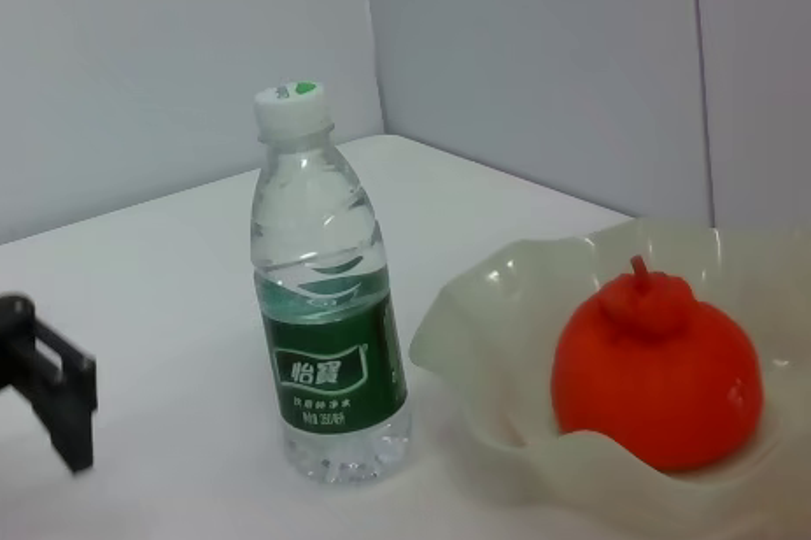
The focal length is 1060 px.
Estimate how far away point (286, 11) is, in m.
0.944
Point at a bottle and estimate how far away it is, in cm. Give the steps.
Location: (326, 319)
Opposite edges: (289, 83), (355, 482)
Apparent size = √((355 − 289)² + (482 − 83)²) = 404 px
Physical size ≈ 18.0 cm
Distance from the camera = focal length × physical size / apparent size = 1060 × 18.0 / 404 = 47.2 cm
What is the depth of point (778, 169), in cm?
58.6
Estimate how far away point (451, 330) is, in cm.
49.5
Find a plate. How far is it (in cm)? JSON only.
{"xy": [514, 397], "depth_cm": 49.6}
